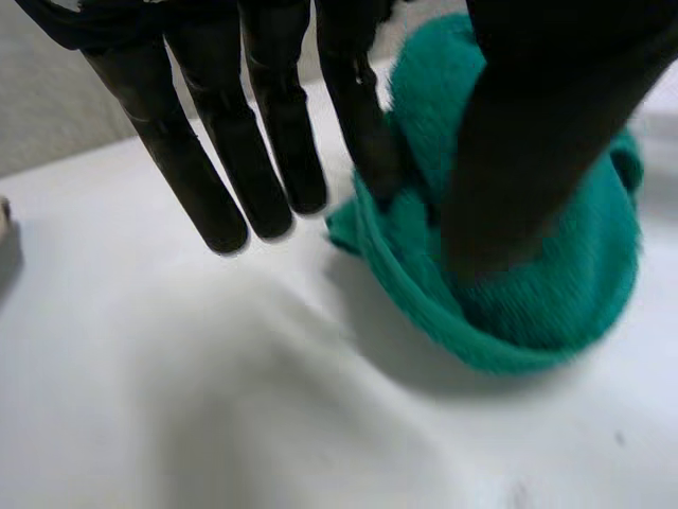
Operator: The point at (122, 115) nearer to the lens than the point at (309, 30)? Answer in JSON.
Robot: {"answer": true}
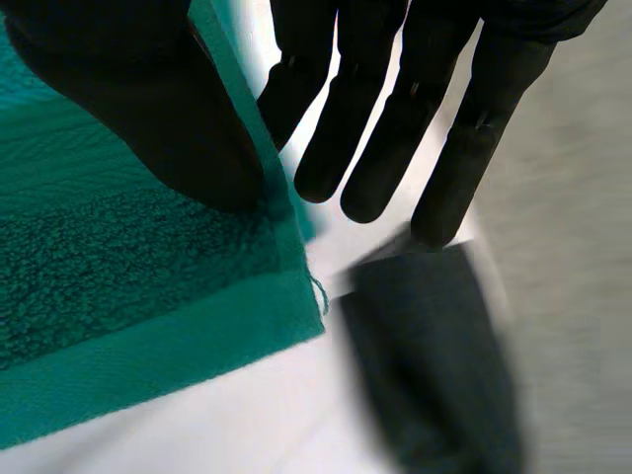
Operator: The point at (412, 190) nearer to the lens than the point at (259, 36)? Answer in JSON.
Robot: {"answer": false}
